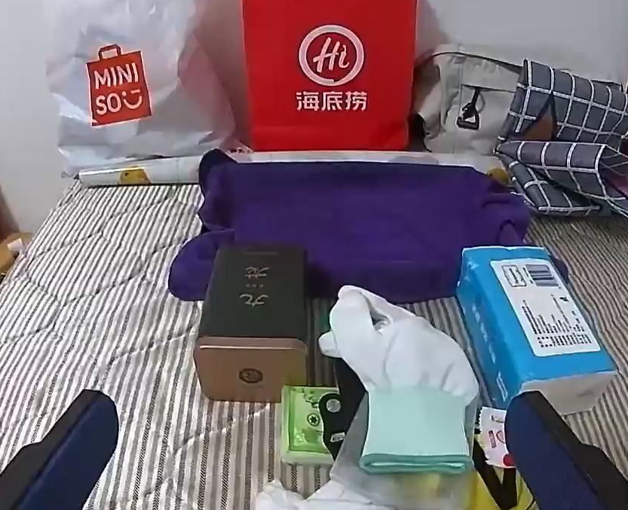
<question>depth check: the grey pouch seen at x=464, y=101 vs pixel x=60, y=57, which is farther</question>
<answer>grey pouch seen at x=464, y=101</answer>
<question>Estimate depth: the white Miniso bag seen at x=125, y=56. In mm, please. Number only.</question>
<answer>510</answer>
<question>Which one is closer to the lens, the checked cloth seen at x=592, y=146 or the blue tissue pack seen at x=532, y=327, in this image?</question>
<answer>blue tissue pack</answer>
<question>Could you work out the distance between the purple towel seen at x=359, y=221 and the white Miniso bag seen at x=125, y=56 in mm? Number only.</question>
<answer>359</answer>
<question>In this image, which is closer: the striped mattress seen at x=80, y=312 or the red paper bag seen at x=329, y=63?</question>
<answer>striped mattress</answer>
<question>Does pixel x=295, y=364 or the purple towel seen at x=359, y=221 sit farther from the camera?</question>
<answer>purple towel seen at x=359, y=221</answer>
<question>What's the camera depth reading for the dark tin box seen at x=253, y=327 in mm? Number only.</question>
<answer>324</answer>
